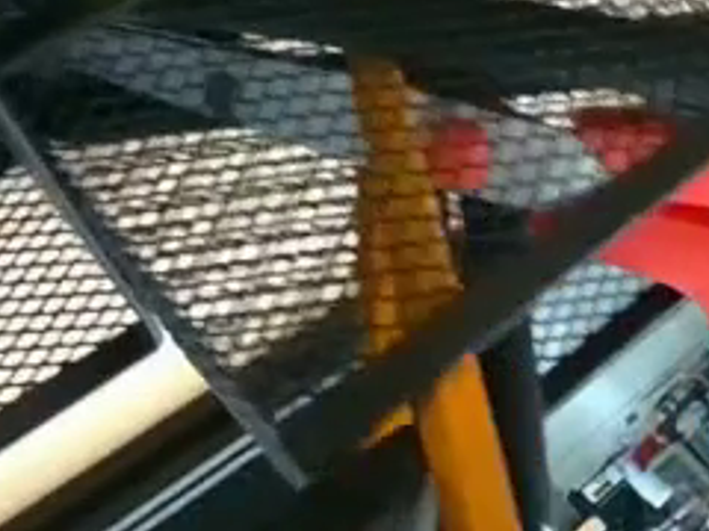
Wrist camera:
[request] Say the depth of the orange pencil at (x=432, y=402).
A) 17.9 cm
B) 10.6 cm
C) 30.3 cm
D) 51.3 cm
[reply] B)
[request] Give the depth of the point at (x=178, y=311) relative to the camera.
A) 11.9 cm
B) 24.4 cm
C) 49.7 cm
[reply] A)
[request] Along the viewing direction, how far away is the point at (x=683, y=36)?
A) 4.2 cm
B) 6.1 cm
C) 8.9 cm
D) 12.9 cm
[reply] D)
